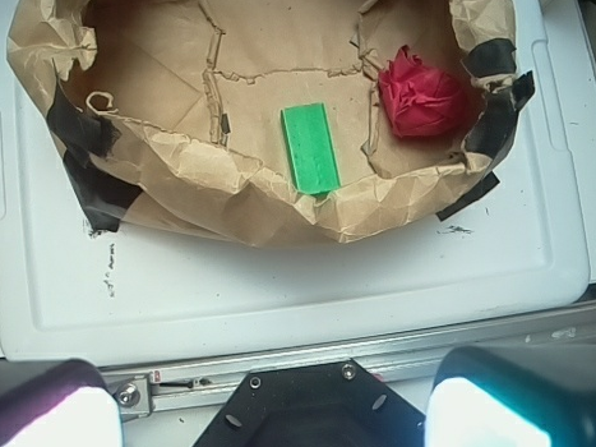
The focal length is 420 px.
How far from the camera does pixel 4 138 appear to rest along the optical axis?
0.940ft

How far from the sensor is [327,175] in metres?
0.29

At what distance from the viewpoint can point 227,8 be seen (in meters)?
0.31

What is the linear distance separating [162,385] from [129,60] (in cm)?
23.3

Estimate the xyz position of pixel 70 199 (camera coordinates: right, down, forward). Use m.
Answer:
(-0.161, -0.017, 0.285)

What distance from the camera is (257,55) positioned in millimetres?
306

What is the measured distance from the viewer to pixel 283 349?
0.943 ft

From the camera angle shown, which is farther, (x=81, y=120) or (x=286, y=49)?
(x=286, y=49)

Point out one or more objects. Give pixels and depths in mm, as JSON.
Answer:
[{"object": "flat green block", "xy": [312, 147], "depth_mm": 288}, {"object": "red paper", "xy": [424, 98], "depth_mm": 257}]

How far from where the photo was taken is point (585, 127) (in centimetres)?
32.2

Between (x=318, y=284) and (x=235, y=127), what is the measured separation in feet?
0.41

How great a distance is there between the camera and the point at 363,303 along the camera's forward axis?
0.29 meters

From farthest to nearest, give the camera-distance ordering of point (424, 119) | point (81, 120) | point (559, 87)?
1. point (559, 87)
2. point (424, 119)
3. point (81, 120)

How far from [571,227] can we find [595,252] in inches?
1.02

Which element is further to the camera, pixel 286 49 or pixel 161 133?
pixel 286 49

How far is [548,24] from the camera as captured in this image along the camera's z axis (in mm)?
329

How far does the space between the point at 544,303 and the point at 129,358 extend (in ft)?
0.97

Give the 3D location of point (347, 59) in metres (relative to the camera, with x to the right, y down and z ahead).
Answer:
(0.037, -0.120, 0.311)
